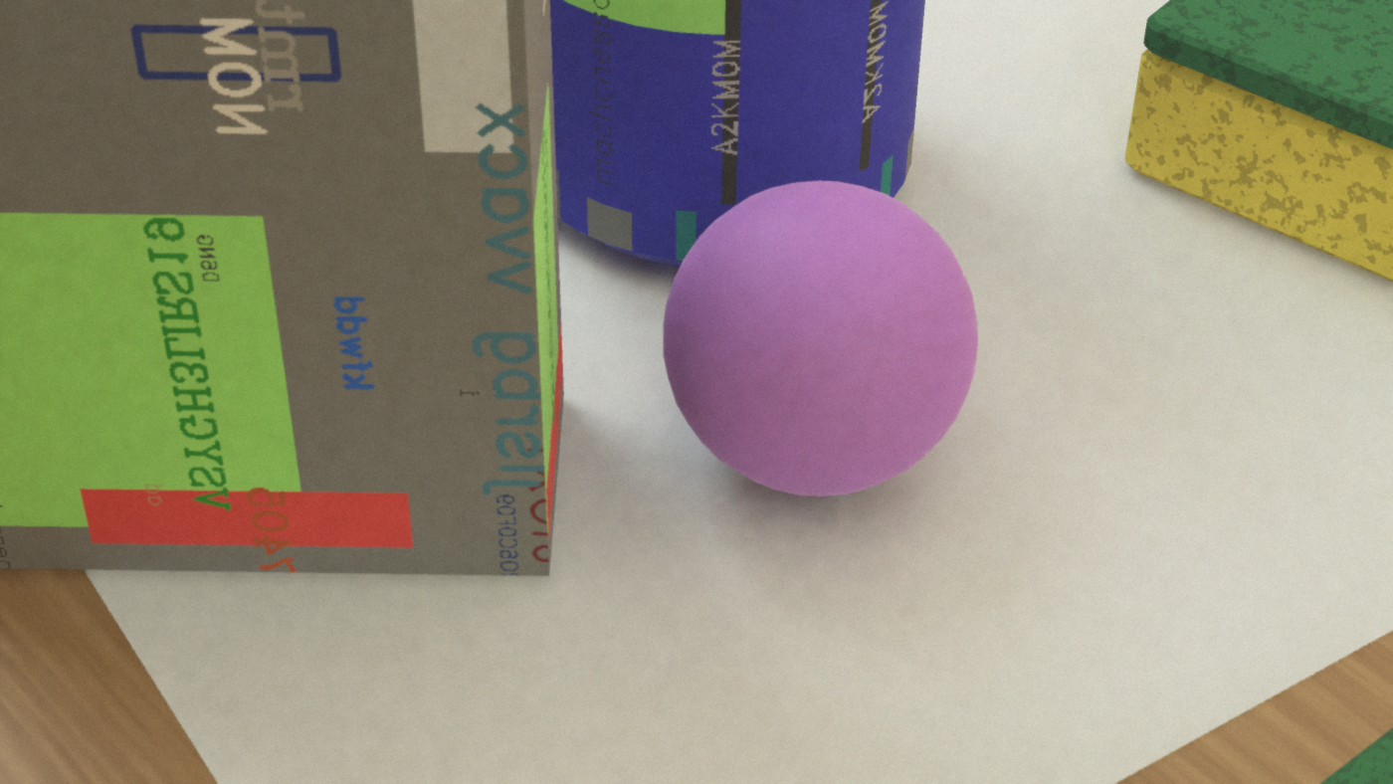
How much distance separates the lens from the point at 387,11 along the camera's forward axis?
266 millimetres

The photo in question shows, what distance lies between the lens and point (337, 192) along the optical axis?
0.283 meters

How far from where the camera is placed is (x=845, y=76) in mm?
358

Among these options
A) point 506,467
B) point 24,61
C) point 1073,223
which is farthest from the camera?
point 1073,223

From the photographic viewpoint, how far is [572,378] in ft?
1.182

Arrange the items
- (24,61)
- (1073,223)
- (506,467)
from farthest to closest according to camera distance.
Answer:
(1073,223) > (506,467) > (24,61)

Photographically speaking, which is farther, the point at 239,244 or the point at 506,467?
the point at 506,467

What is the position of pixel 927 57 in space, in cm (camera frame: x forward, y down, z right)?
(43.1, -6.3, 4.3)

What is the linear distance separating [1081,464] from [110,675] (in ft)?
0.473

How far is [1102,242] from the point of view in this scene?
388mm

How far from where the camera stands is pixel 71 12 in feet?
0.874

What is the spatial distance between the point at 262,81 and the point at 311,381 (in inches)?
1.84

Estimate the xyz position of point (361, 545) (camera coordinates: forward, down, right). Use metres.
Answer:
(0.323, 0.022, -0.047)

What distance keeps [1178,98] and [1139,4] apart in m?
0.065

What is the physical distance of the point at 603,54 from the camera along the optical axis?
35.3 centimetres

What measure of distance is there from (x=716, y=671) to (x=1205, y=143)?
0.137 metres

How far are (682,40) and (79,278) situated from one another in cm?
10.1

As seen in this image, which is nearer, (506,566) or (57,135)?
(57,135)

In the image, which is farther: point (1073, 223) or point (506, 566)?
point (1073, 223)

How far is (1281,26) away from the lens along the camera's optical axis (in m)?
0.383

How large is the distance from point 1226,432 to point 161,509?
0.522 ft

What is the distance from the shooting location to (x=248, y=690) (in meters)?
0.310

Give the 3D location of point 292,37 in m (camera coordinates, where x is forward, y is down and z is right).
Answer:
(0.268, -0.041, -0.047)
